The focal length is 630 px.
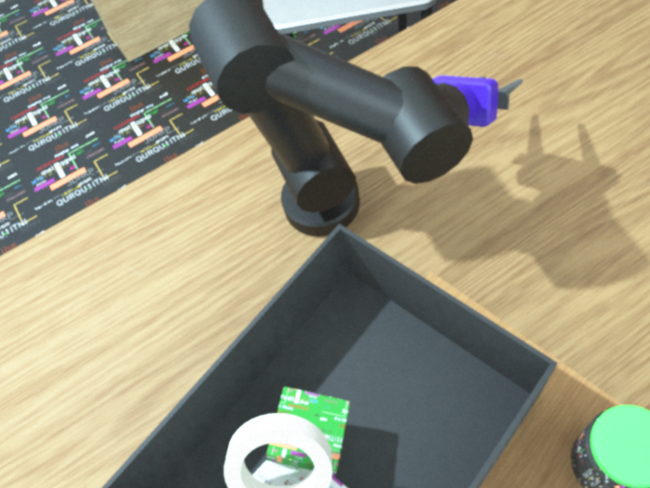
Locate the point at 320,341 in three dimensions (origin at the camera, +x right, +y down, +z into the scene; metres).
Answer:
(-0.006, 0.128, 0.839)

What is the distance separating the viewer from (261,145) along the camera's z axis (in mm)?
1022

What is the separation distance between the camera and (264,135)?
0.76 metres

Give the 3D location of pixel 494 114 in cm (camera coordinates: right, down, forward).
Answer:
(20.8, -15.9, 76.7)

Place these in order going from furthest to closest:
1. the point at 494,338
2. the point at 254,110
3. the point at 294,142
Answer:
the point at 294,142
the point at 494,338
the point at 254,110

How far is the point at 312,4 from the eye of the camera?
1.60 metres

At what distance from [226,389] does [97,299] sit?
0.894 ft

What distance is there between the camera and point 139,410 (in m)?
0.83

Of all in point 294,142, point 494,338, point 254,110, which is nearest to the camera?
point 254,110

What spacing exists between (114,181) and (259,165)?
1.13 m

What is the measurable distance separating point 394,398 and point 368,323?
0.10 m

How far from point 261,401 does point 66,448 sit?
252 mm

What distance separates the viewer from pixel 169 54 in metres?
2.25

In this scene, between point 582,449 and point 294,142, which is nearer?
point 582,449

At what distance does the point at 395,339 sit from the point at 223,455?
25.7 centimetres

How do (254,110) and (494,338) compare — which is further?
(494,338)

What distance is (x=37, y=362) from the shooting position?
0.88m

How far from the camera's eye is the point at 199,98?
6.954 ft

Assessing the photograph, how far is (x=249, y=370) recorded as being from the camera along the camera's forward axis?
0.79 m

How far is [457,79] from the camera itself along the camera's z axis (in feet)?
2.52

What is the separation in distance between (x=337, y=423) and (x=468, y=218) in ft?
1.20

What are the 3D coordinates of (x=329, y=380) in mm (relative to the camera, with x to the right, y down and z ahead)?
(6, 174, 810)
